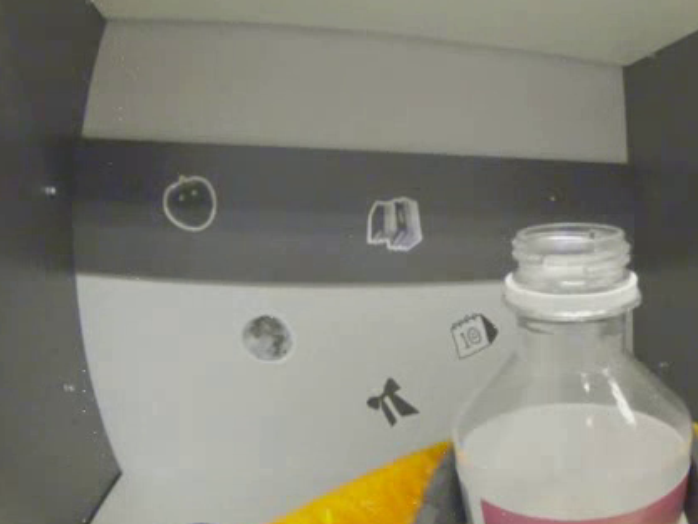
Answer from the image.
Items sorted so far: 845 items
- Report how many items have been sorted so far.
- 845 items
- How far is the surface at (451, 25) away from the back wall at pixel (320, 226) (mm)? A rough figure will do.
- approx 226 mm
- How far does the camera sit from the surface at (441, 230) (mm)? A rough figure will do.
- Close to 452 mm.
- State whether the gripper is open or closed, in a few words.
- Can't tell from this view
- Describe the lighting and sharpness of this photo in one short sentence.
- The light is dim and fairly even, and the picture is slightly soft and grainy.
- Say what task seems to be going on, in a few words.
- Possibly handling a bottle; it's unclear
